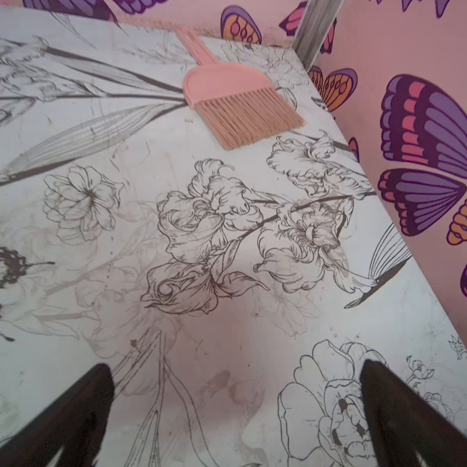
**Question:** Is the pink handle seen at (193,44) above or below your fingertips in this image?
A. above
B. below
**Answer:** A

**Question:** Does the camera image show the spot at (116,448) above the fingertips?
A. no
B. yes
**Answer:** A

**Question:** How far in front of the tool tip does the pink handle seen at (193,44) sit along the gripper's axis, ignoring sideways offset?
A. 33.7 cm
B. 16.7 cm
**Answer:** A

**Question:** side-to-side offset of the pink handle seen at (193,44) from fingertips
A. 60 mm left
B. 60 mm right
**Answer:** A

